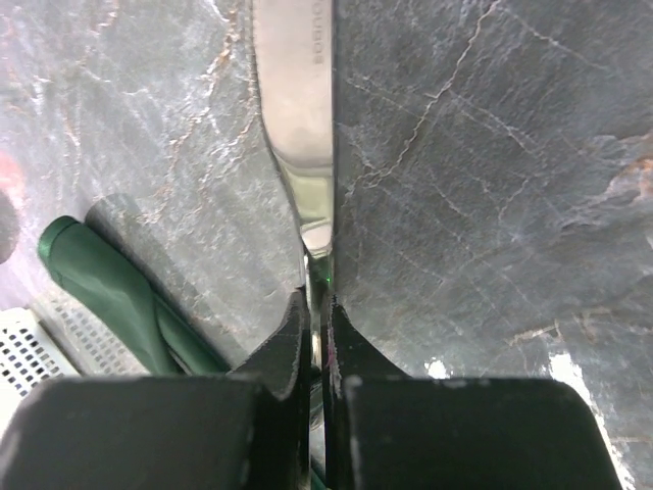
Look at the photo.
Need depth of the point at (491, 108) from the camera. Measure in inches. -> Estimated at 3.6 in.
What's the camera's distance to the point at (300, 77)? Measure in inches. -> That's 4.5 in.
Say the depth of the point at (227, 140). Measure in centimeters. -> Maybe 14.6 cm.
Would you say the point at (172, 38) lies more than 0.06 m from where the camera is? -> yes
